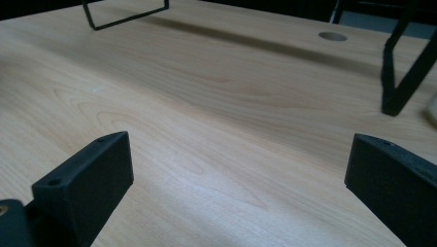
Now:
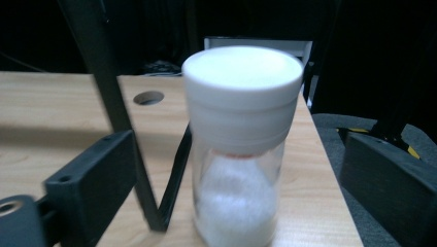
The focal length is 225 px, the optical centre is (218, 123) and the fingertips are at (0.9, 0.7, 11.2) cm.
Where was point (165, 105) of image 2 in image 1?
[352, 44]
